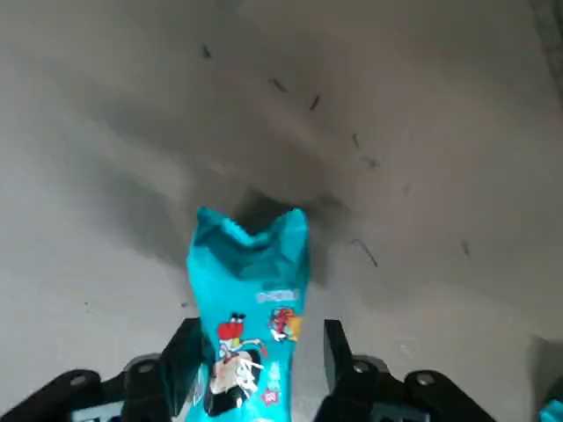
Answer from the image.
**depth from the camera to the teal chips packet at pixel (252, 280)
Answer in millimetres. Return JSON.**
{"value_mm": 131}

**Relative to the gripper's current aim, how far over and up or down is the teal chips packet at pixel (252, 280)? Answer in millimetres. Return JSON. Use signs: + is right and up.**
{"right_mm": -3, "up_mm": 31}

